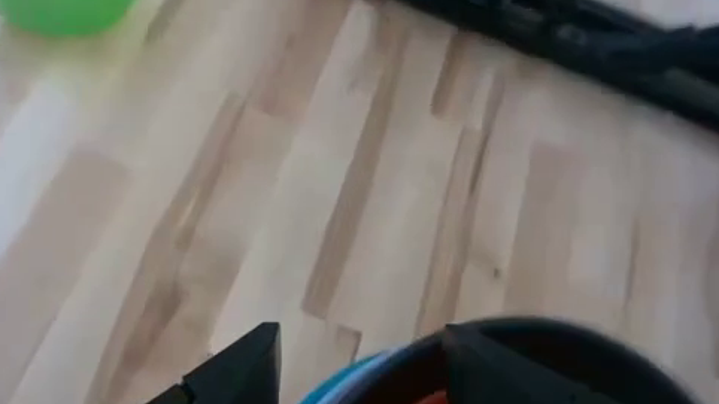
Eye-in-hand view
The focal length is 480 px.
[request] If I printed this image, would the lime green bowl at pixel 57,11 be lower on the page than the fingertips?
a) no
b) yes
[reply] a)
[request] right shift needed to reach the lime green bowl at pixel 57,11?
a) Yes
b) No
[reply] b)
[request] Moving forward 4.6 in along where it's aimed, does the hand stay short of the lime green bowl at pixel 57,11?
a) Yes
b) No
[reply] a)
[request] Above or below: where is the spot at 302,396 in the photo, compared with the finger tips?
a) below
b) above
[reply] a)
